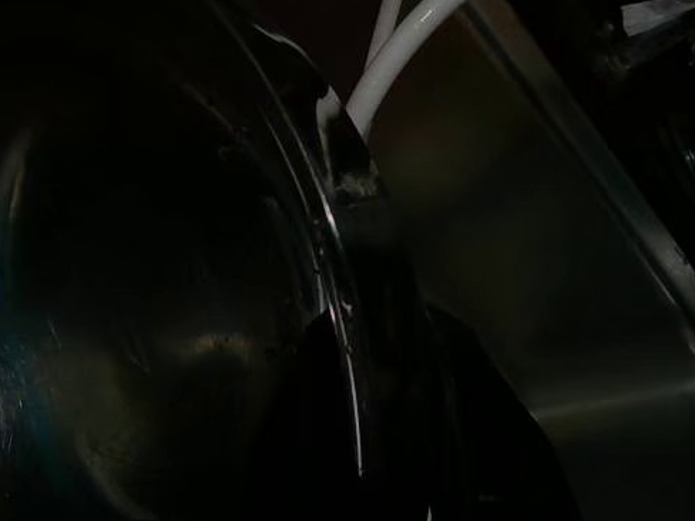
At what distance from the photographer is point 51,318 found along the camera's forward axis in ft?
0.48

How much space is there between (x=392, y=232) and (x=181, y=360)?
75 mm

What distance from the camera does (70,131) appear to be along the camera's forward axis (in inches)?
5.19

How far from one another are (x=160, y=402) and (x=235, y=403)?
0.02 meters

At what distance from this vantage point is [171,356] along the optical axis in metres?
0.13

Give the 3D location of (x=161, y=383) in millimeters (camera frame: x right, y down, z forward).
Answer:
(-45, 29, 137)

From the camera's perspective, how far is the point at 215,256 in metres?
0.12

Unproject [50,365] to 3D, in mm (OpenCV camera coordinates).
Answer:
(-79, 28, 150)

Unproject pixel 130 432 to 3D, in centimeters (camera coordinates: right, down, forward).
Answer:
(-5.4, 4.3, 14.2)

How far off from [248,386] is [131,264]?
0.134 ft

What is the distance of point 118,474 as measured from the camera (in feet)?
0.47

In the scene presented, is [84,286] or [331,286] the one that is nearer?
[331,286]

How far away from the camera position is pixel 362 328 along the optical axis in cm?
7.4

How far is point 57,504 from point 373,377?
120 millimetres

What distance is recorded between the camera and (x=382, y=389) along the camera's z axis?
0.07 meters

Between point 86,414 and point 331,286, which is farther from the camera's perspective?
point 86,414

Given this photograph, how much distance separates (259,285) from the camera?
0.12m

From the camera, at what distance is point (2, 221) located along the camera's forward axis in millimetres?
145

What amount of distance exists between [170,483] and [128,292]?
0.05 meters

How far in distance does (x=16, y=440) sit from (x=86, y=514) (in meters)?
0.03
